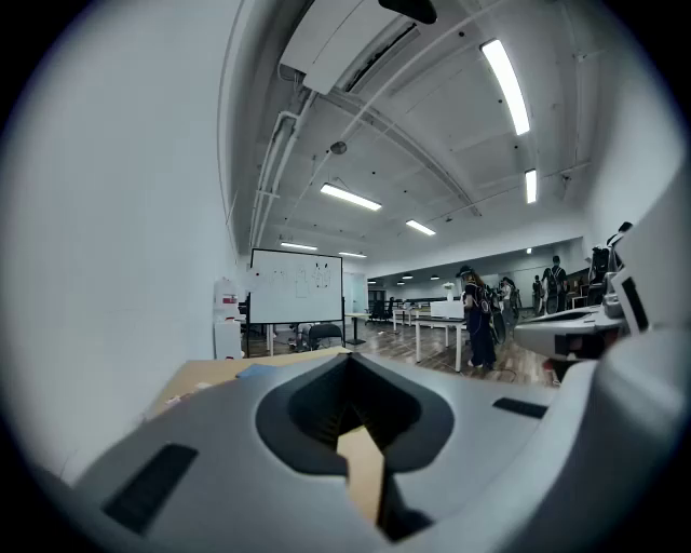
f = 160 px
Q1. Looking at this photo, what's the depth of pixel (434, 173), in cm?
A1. 251

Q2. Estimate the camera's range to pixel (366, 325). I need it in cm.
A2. 630

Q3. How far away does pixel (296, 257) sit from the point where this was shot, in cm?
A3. 200

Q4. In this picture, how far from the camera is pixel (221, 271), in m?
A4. 1.95

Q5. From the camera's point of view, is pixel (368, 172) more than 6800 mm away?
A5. no

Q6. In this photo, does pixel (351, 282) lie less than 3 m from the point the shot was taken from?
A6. no

